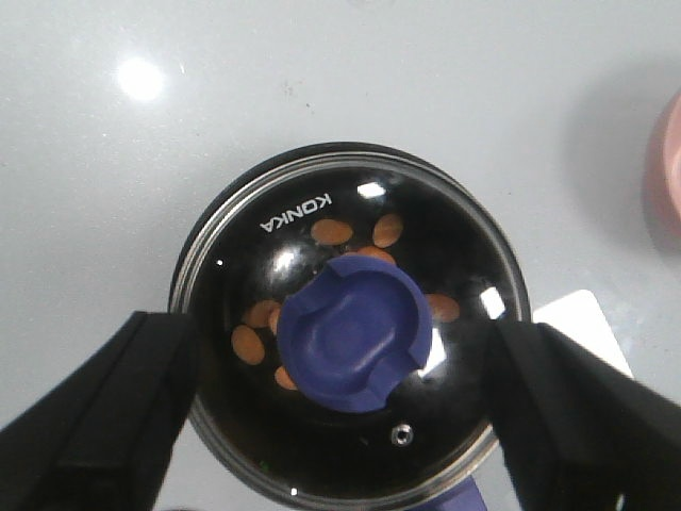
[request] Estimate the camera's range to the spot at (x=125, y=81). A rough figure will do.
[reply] 35 cm.
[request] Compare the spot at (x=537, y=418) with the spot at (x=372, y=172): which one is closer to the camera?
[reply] The spot at (x=537, y=418).
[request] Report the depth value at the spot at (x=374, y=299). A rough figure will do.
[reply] 21 cm.
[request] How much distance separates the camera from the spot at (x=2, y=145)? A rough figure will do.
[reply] 35 cm.
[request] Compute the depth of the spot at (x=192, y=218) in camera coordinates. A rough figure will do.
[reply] 35 cm.
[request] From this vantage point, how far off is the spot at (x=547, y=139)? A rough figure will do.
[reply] 35 cm.
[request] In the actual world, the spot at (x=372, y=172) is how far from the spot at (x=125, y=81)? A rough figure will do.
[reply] 20 cm.
